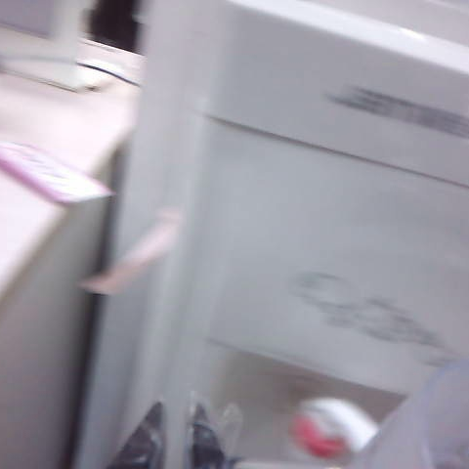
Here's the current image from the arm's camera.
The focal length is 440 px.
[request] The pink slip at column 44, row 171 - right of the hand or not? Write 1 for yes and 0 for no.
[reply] 0
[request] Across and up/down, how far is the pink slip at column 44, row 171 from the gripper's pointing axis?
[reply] 16.9cm left / 8.1cm down
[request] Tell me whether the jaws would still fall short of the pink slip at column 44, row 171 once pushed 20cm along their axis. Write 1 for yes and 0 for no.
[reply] 1
